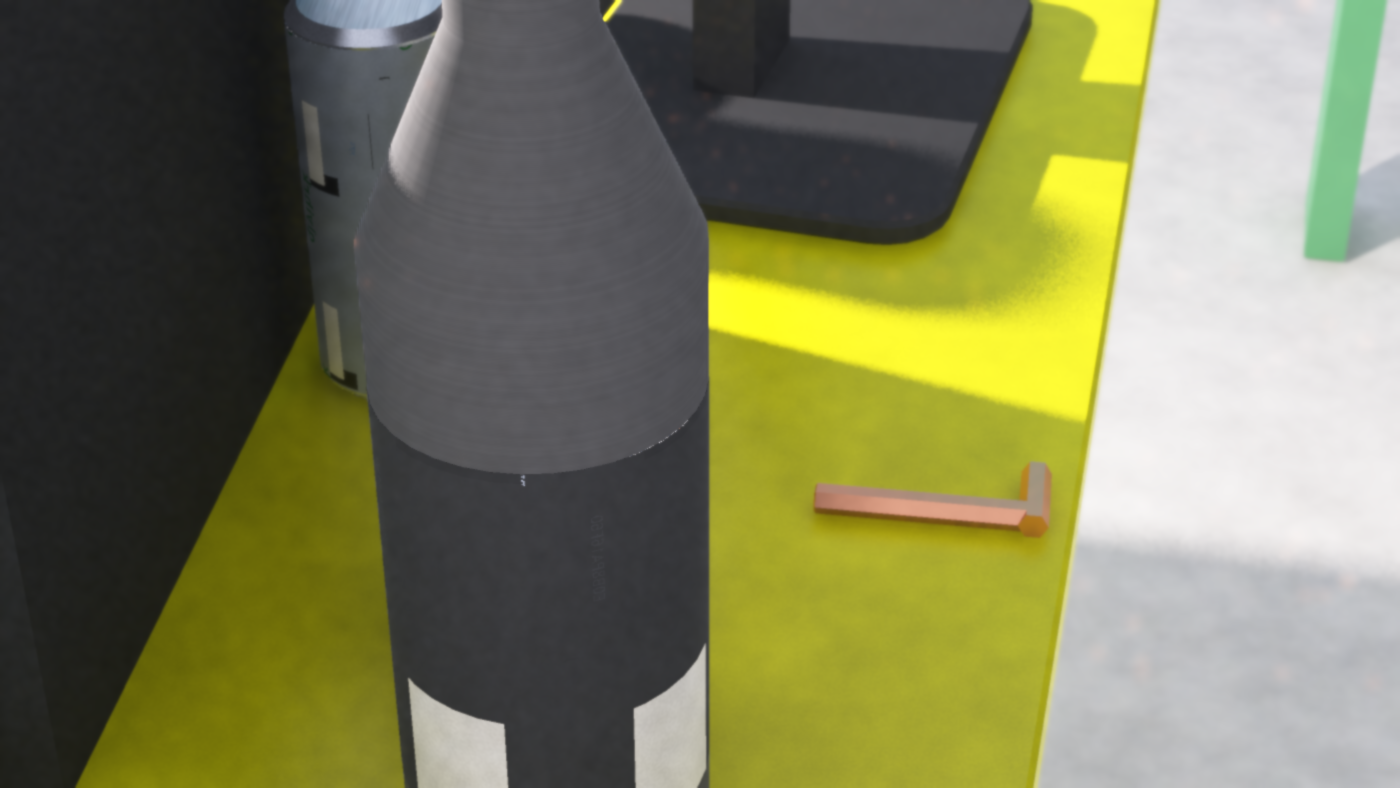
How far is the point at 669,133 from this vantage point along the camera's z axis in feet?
3.087

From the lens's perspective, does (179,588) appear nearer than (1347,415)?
Yes

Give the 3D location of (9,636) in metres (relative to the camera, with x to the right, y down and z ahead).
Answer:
(-0.174, 0.061, 0.619)

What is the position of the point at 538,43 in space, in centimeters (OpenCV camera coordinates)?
(-3.2, -6.9, 48.6)

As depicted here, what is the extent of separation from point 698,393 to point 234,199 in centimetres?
27.2

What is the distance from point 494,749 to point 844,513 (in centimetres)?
21.6

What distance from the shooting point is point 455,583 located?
53.8cm

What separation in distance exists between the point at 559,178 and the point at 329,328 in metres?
0.319

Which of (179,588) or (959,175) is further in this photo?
(959,175)

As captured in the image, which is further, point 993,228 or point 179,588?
point 993,228

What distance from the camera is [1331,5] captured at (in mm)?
2951

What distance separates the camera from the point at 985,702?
0.683 meters

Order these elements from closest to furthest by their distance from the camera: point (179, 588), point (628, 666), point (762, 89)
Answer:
1. point (628, 666)
2. point (179, 588)
3. point (762, 89)

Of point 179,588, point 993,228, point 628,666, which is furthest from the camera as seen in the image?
point 993,228

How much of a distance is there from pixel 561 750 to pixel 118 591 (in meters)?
0.177

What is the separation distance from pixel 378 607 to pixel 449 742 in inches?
6.13

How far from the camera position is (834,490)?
29.59 inches

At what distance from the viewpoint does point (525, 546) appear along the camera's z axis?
52.7 cm

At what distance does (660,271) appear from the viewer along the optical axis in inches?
19.95

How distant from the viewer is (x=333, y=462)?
779 mm

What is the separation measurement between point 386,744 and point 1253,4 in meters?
2.470

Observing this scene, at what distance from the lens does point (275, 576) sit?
73.0 centimetres

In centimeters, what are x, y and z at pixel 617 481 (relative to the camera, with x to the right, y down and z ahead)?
(-1.8, 1.9, 52.3)
